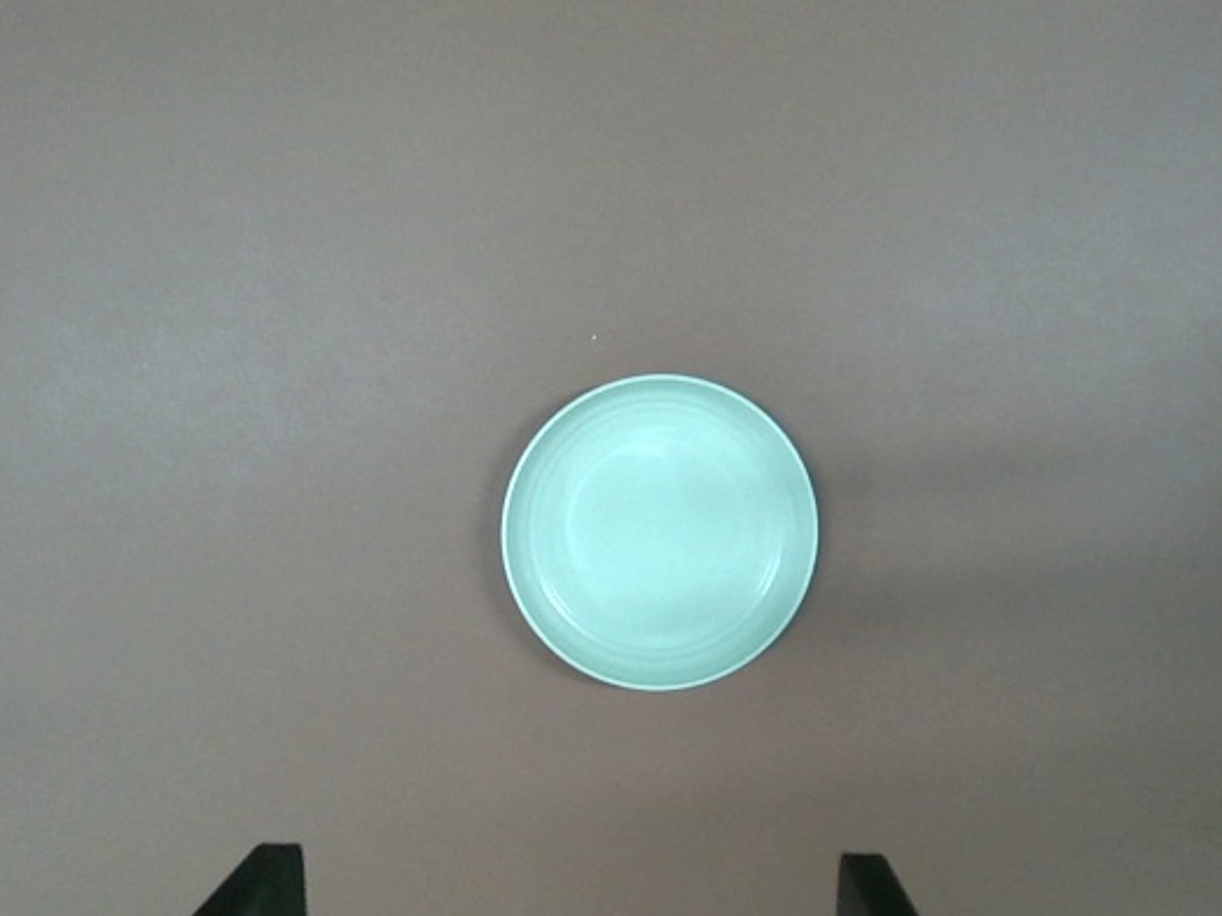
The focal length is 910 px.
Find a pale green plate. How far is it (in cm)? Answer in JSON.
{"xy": [660, 517], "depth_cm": 53.6}
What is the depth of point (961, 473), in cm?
52.8
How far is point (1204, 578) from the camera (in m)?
0.54
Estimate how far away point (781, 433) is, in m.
0.51
